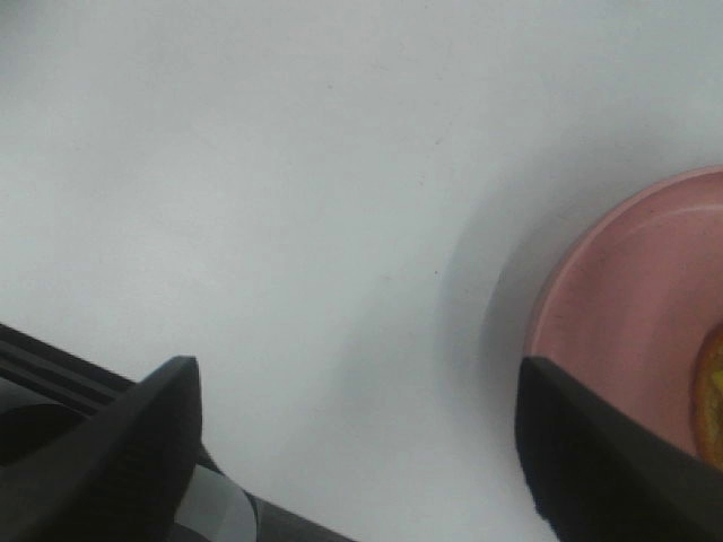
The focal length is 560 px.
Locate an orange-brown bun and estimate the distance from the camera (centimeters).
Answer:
(712, 395), 24.3 centimeters

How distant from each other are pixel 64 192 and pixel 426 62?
184 mm

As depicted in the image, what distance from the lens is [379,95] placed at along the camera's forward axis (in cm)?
27.9

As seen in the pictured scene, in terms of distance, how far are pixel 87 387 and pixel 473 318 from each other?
18.2 cm

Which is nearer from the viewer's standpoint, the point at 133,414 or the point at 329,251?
the point at 133,414

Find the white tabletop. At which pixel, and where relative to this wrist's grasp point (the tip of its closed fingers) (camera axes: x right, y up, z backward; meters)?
(282,169), offset (-0.038, 0.070, -0.152)

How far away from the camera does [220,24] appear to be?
0.905 feet

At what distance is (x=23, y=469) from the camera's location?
75mm

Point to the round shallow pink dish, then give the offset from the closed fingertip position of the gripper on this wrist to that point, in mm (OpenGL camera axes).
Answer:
[634,305], offset (130, 5, -151)

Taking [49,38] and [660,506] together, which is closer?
[660,506]

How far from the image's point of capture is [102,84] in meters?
0.269

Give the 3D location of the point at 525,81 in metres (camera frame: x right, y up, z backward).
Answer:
(0.083, 0.085, -0.286)

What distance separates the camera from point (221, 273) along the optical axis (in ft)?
0.873

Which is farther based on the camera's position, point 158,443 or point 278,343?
point 278,343

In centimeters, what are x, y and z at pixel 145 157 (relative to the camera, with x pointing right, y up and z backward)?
(-10.2, 4.4, -26.8)

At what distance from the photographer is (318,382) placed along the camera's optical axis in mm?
264

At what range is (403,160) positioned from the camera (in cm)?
27.7

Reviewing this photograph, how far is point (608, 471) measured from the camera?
8.7 centimetres

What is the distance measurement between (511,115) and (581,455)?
0.217m

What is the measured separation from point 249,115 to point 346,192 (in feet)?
0.196
